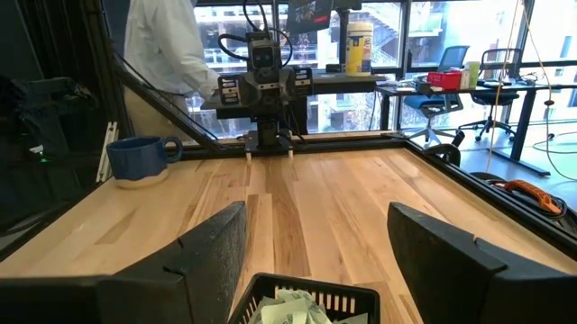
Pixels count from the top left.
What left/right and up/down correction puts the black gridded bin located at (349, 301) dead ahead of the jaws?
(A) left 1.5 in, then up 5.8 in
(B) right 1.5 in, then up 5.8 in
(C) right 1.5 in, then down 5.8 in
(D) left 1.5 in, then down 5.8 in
(C)

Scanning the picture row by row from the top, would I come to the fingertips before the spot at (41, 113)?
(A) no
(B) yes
(A)

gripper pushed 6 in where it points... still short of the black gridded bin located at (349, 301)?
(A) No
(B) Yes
(A)

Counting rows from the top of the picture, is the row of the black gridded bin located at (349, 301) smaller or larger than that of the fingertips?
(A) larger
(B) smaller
(A)

